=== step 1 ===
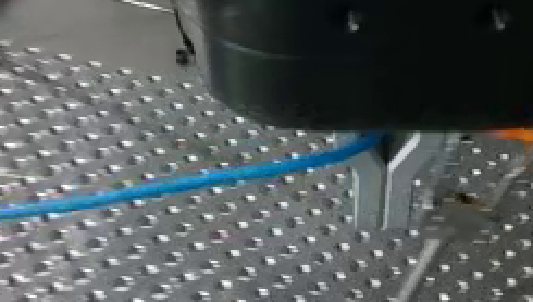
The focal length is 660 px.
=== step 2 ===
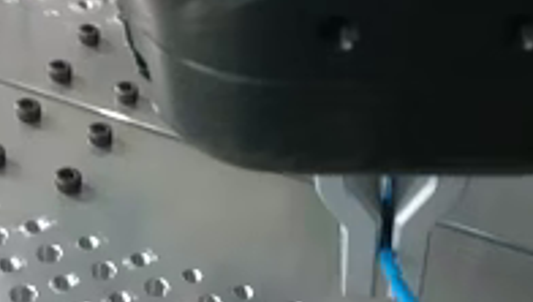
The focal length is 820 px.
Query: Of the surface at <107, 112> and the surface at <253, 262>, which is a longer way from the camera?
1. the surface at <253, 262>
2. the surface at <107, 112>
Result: 2
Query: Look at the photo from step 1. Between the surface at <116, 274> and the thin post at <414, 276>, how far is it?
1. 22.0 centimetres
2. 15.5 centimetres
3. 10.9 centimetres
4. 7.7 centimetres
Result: 2
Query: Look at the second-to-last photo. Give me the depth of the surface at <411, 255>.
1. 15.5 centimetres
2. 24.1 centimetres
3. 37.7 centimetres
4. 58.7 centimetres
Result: 3
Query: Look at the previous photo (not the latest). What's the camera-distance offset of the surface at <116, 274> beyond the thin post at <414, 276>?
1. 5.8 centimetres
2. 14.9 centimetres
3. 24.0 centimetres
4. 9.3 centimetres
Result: 1
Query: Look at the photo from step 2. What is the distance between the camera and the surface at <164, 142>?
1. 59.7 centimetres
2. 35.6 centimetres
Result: 2
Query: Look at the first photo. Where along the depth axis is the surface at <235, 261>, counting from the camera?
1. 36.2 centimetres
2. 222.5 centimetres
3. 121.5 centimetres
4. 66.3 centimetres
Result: 1
